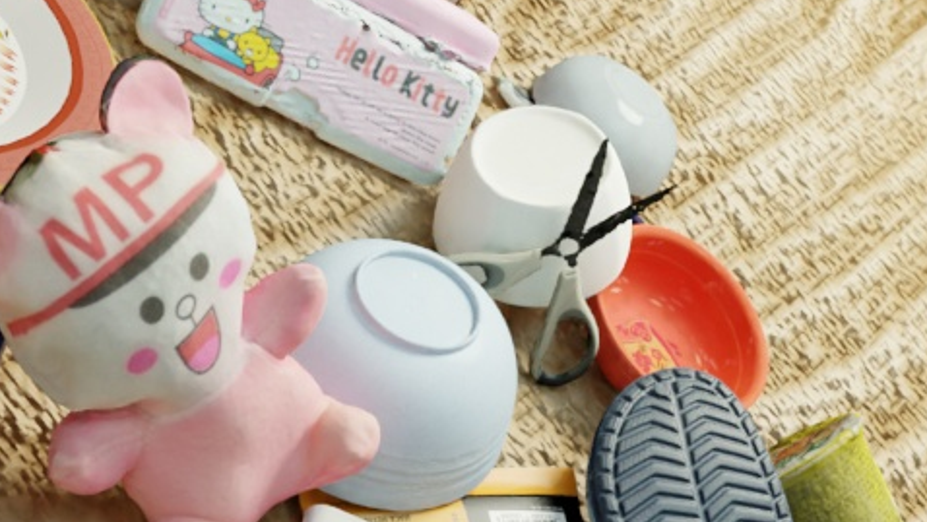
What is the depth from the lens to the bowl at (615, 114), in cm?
113.6
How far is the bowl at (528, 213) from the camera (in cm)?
100.7
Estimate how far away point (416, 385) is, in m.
0.848
